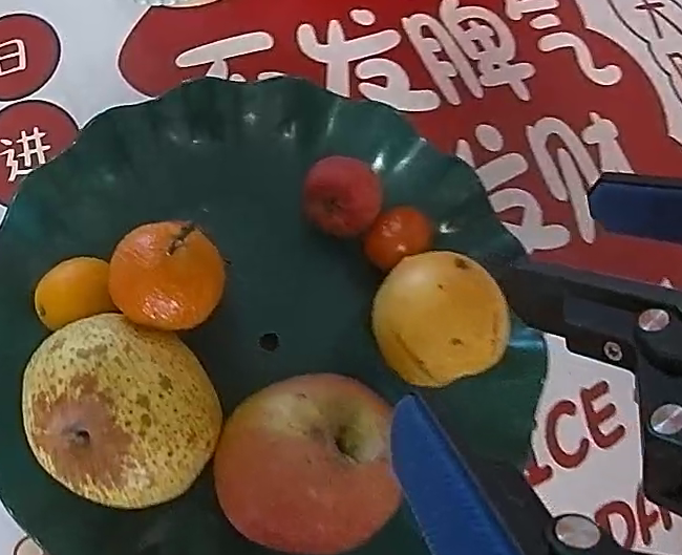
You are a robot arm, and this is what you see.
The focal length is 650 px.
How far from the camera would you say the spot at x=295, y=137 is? 29.6 cm
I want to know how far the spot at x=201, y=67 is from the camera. 32.4 cm
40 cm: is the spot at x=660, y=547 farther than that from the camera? No
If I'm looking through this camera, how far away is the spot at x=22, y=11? 31.7 cm
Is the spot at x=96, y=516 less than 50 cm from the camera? Yes
